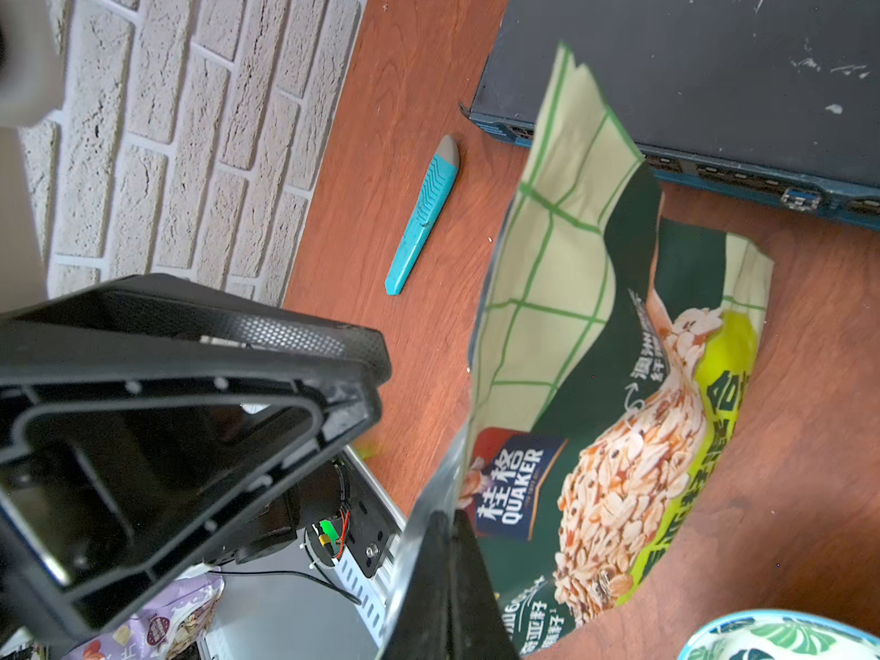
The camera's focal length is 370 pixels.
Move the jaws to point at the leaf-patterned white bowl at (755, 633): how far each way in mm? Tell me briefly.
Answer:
155 millimetres right and 130 millimetres down.
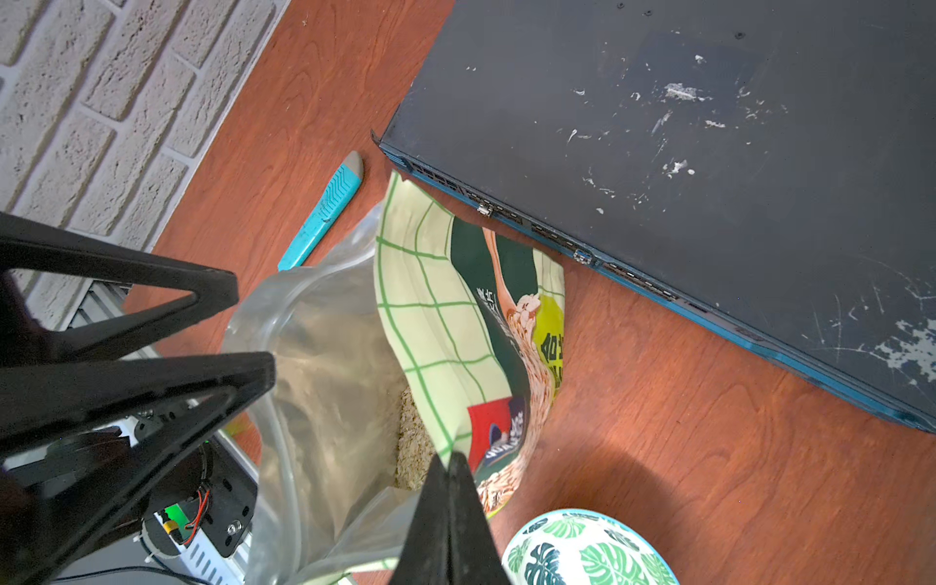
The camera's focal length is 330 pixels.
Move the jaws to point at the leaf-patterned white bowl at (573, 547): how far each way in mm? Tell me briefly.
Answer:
96 millimetres right and 202 millimetres down.
